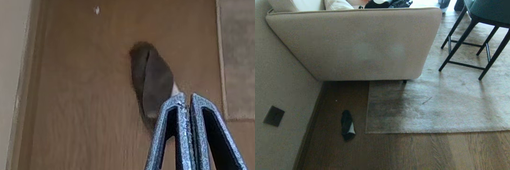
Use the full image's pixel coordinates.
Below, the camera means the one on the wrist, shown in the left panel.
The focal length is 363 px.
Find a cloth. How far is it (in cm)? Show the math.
Pixel: (151, 78)
Edge pixels: (133, 89), (173, 77)
Size in the image = √((173 − 133)² + (89 − 77)²) = 42 px
Actual size ≈ 9.0 cm
Depth = focal length × actual size / size in the image = 363 × 9.0 / 42 = 77.8 cm
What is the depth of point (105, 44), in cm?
82.6
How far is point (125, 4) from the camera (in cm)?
86.1
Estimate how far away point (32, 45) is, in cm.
76.3
